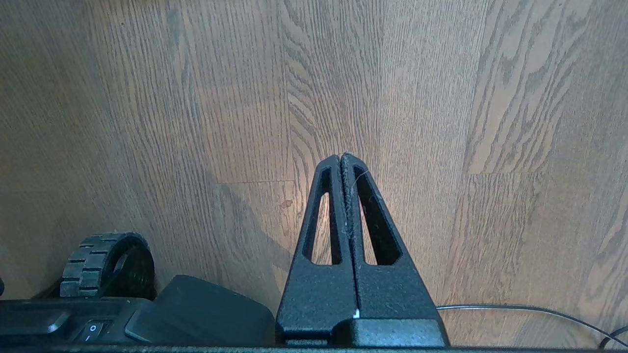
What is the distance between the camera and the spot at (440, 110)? 42.4cm
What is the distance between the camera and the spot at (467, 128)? 43.4cm
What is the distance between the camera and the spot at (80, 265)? 42.1cm
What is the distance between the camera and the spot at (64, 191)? 49.4cm
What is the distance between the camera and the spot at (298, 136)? 44.8cm
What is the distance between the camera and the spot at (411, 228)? 50.1cm
